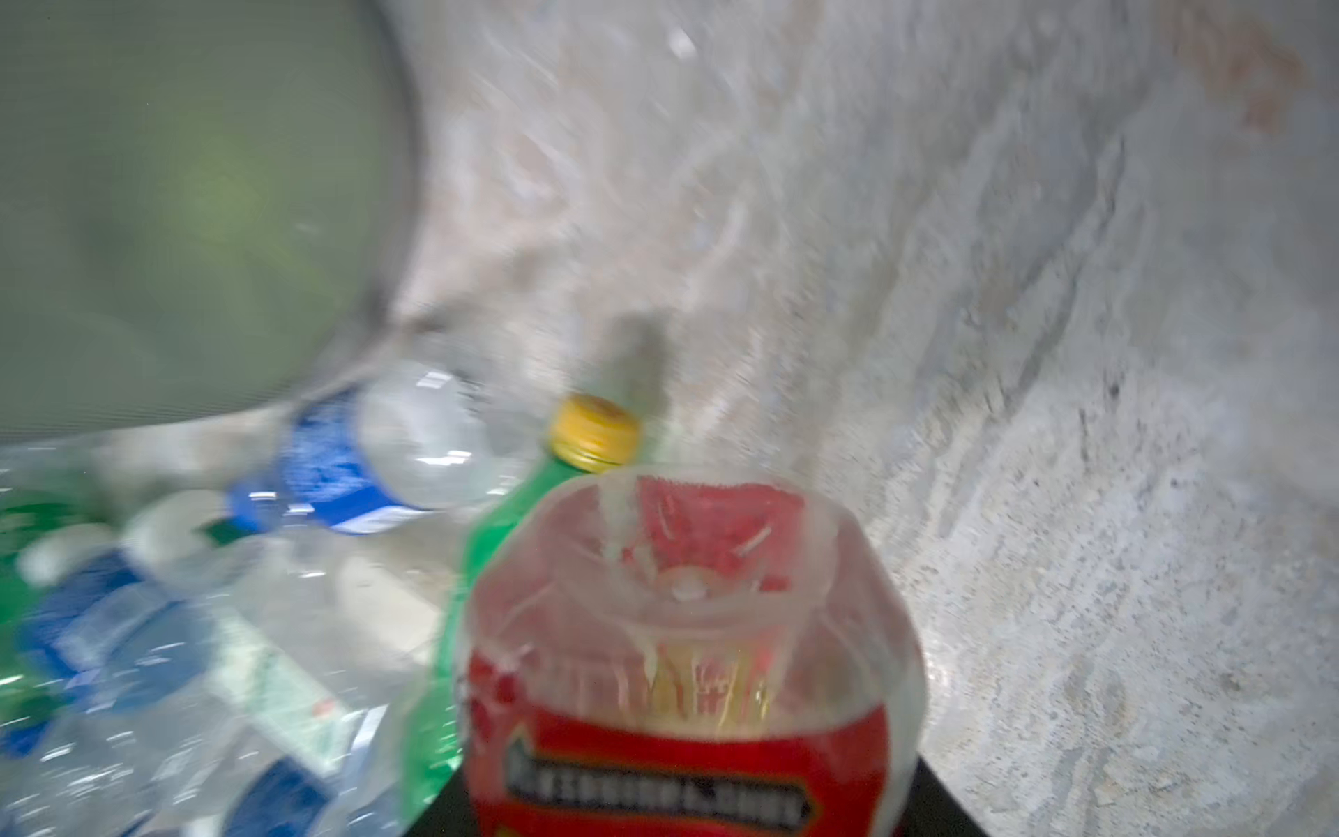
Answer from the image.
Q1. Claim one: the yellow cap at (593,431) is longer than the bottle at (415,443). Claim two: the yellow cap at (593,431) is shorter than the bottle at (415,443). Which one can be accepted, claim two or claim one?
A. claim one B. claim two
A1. B.

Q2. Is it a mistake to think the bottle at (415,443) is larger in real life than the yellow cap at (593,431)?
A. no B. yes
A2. A.

